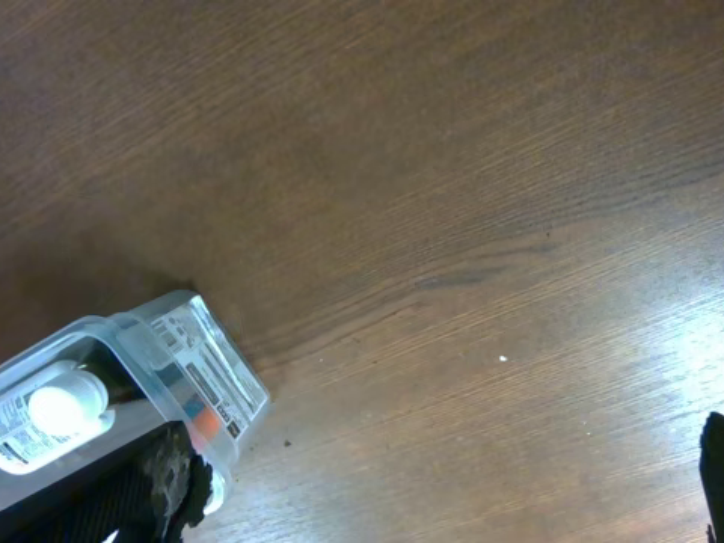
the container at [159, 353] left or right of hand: left
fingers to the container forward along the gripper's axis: 161mm
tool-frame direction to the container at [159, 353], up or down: down
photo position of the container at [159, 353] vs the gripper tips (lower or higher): higher
